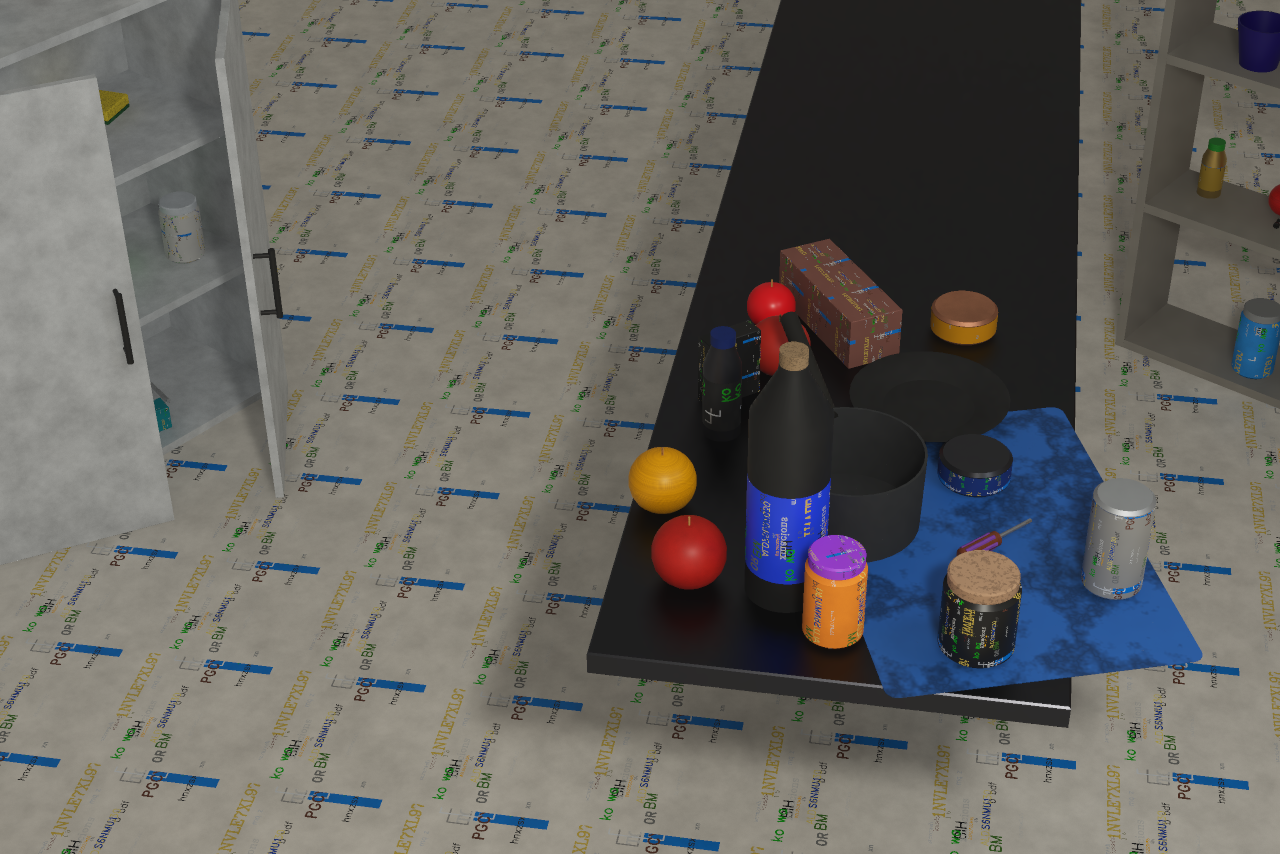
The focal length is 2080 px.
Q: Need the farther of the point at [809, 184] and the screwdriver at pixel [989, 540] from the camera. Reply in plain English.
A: Probably the point at [809, 184].
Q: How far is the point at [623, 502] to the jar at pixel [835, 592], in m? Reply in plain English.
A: Best guess: 1.4 m.
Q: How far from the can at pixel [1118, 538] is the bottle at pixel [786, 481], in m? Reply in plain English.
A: Approximately 0.4 m.
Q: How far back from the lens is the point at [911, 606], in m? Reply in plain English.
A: 2.2 m, roughly.
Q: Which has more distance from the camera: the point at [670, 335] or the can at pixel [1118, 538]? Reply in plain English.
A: The point at [670, 335] is deeper.
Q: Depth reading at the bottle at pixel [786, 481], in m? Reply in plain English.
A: Depth: 2.1 m.
